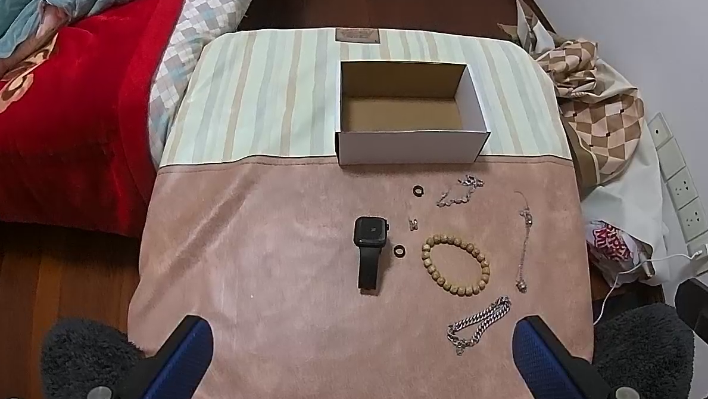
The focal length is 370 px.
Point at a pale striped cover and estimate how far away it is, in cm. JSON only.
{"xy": [262, 92], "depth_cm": 51.7}
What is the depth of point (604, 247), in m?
0.74
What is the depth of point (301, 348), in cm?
37.1
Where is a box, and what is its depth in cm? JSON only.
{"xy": [398, 111], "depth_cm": 50.6}
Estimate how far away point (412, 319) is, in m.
0.39
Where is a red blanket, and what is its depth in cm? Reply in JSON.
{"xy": [54, 144], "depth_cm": 46.2}
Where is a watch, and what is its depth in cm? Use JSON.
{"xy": [368, 227], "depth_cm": 38.3}
